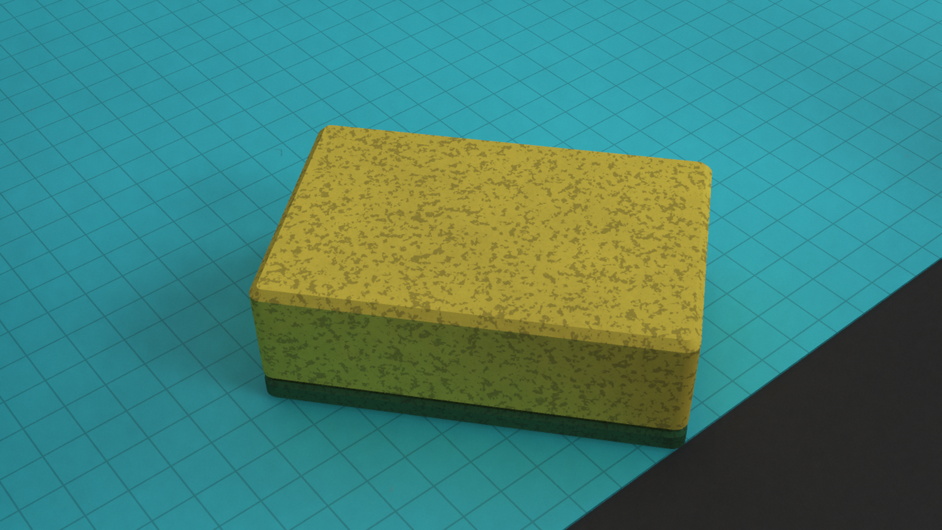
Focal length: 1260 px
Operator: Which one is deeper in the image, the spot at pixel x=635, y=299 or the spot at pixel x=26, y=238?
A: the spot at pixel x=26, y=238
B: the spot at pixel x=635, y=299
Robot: A
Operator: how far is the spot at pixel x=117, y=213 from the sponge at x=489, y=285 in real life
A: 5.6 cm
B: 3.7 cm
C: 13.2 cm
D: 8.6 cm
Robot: C
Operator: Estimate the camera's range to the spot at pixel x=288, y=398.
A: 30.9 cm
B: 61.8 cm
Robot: A
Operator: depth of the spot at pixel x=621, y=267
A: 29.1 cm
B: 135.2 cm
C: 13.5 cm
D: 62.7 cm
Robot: A
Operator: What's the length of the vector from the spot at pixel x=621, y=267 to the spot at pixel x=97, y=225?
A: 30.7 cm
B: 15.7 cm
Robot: B
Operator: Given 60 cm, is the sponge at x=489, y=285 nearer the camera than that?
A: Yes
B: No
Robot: A
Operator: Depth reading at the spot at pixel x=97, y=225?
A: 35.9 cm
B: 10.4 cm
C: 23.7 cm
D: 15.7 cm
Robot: A
